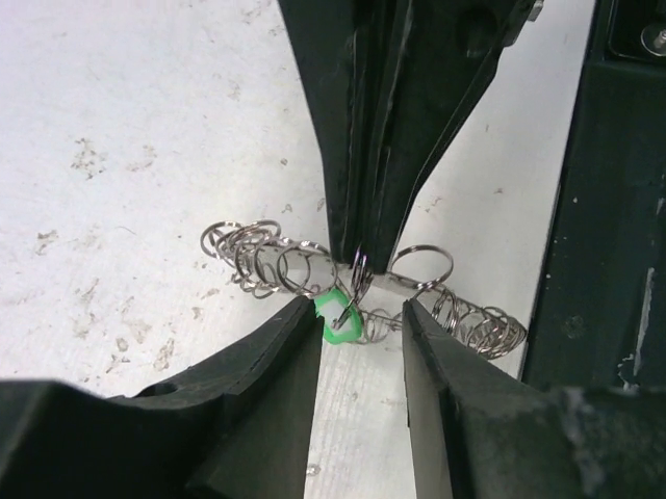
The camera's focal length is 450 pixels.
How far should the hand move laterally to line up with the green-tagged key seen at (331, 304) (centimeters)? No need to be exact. 1 centimetre left
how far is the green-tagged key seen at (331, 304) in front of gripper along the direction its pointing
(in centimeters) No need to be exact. about 1 centimetre
